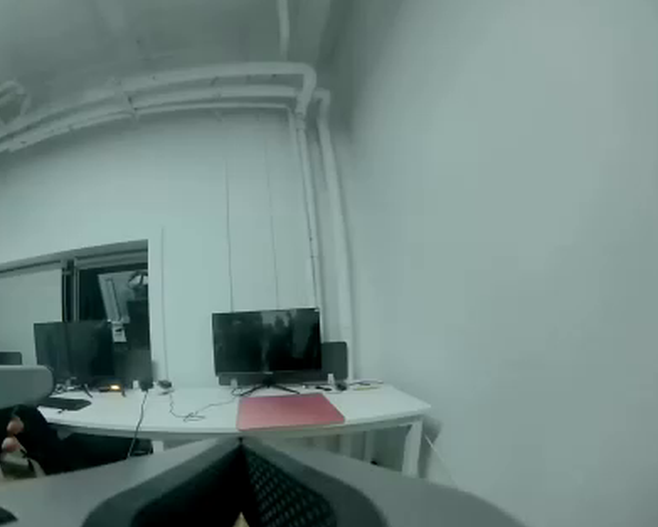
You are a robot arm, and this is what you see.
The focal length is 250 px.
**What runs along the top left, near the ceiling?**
White pipes

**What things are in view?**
Monitors, white desk, red mat, pipes, window, cables, part of a person

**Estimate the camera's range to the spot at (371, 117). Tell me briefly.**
Looks like 180 cm.

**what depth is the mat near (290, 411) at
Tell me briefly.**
100 cm, roughly.

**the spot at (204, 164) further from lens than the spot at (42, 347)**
Yes.

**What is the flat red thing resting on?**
The flat red thing is resting on the white desk.

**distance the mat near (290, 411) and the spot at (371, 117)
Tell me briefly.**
Close to 191 cm.

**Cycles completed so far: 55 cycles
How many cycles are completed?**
55 cycles have been completed.

